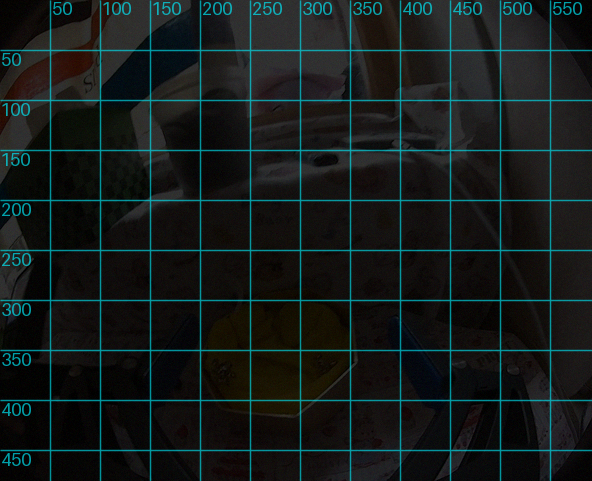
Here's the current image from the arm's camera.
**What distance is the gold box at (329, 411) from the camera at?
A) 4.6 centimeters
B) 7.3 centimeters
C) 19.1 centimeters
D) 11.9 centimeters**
D)

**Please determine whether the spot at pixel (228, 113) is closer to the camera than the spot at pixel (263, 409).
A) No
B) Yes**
A)

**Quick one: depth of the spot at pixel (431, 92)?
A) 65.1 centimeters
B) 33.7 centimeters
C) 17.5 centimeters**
C)

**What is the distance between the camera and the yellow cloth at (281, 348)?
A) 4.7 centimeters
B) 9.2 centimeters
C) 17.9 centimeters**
C)

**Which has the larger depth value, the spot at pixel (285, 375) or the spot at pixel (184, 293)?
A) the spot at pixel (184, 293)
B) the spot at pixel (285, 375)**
A)

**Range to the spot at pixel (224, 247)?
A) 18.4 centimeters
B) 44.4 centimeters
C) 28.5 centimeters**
A)

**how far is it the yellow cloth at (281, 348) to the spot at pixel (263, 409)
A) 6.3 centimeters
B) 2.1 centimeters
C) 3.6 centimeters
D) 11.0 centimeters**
A)

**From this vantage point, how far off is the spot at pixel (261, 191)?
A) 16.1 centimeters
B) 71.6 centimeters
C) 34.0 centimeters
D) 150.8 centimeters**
A)

